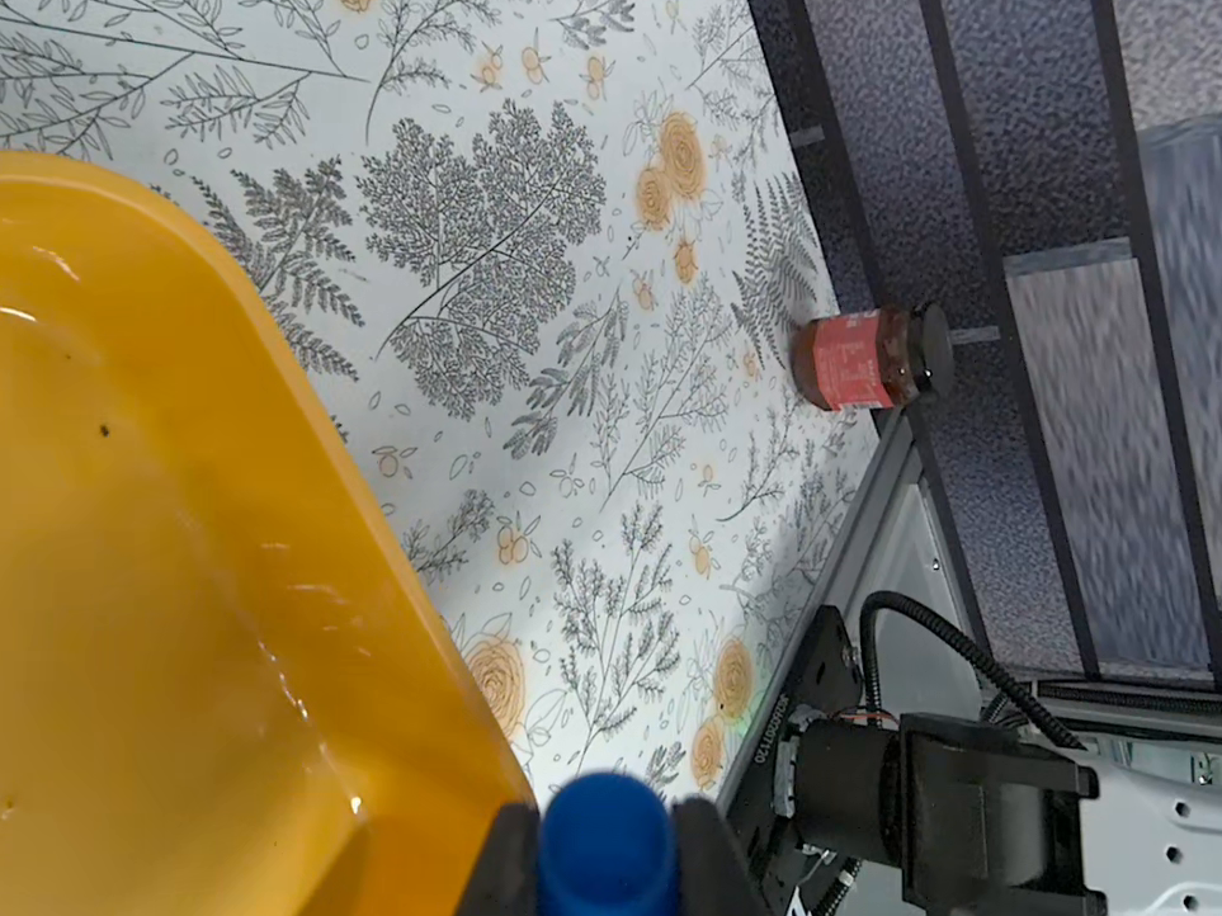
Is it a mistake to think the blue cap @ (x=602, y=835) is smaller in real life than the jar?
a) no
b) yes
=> a
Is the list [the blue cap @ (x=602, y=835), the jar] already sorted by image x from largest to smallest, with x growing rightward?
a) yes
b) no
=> b
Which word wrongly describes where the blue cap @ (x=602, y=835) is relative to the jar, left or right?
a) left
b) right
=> b
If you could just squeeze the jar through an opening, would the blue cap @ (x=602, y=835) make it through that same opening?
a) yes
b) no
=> a
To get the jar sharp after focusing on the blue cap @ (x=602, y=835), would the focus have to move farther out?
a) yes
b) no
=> a
